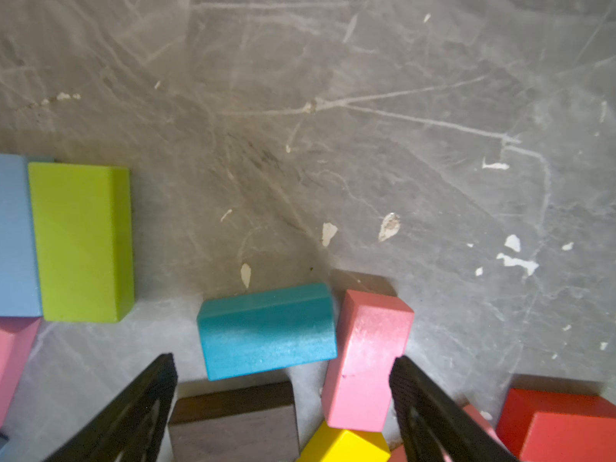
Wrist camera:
The dark brown block @ 236,426 within 4 cm of the fingers' ends?
No.

How far is the yellow block @ 334,445 displaced vertically from the end effector's aim, in the end effector frame (centimetres)?
6.0 cm down.

Is the yellow block @ 334,445 left or right of the gripper, and by how much (centimetres)?
Roughly 2.7 cm right for the yellow block @ 334,445.

How far left or right of the fingertips is the light blue block @ 265,331 (centimetres)?
Maybe 0.6 cm left.

How far ahead along the tool axis is the light blue block @ 265,331 from the TCP (centimetres)?
1.9 cm or so.

